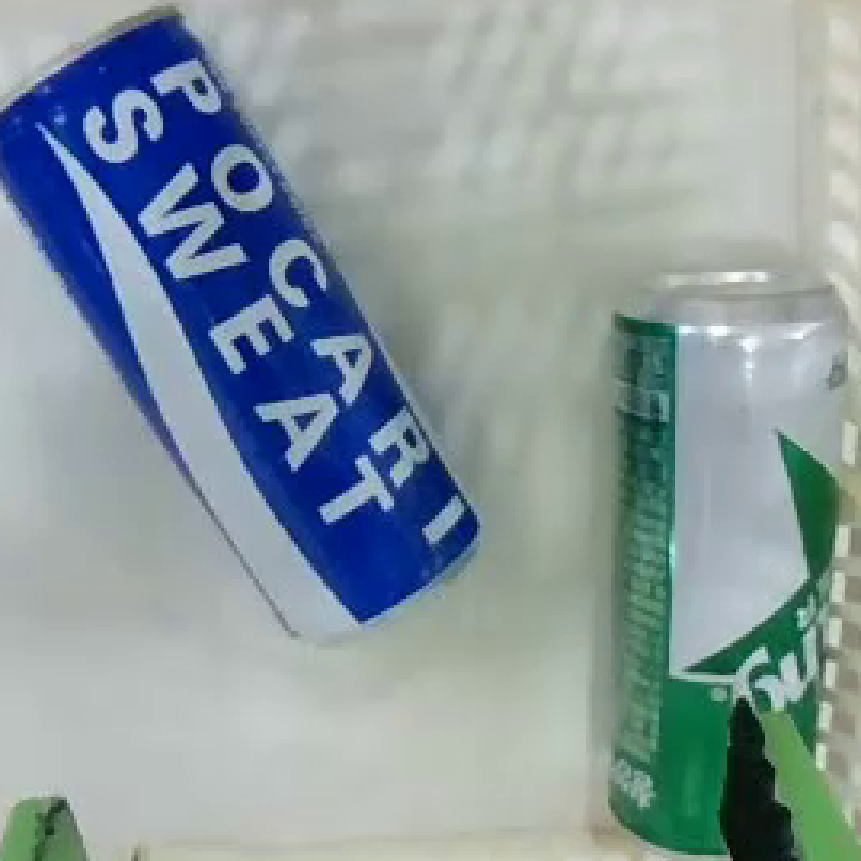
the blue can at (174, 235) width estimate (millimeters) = 48
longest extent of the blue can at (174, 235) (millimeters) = 128
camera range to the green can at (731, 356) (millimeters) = 228
